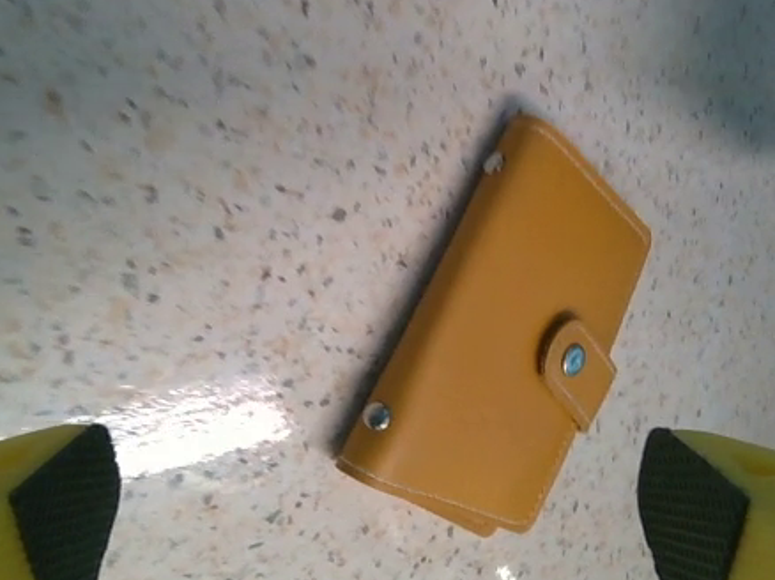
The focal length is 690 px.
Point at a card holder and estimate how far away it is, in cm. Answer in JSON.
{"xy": [496, 326], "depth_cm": 18.4}
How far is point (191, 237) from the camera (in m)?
0.144
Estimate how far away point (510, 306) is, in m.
0.186
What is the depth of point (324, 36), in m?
0.156
